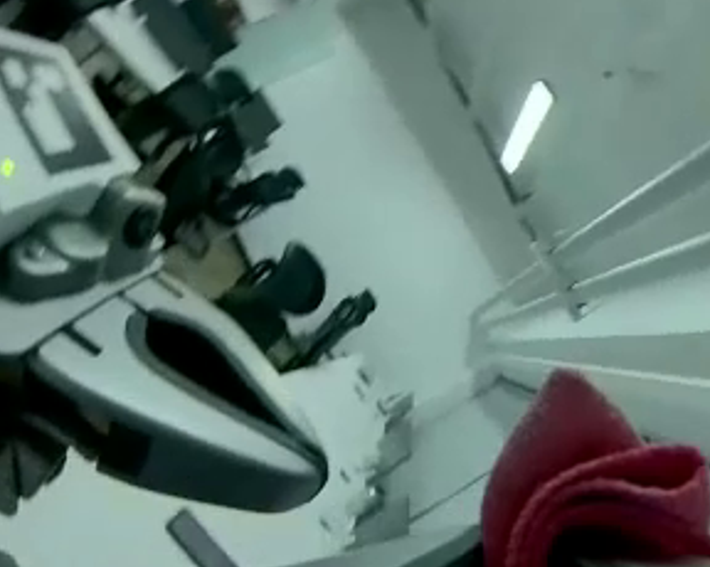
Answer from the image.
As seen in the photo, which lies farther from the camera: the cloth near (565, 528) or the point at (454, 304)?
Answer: The point at (454, 304).
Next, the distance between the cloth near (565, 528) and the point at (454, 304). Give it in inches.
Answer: Approximately 167.2 in.
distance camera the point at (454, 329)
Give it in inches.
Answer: Approximately 161.6 in.
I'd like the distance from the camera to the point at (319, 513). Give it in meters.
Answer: Approximately 1.049 m.
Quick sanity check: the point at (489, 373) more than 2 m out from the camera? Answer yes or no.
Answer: Yes.
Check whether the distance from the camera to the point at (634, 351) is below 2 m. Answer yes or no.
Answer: Yes.
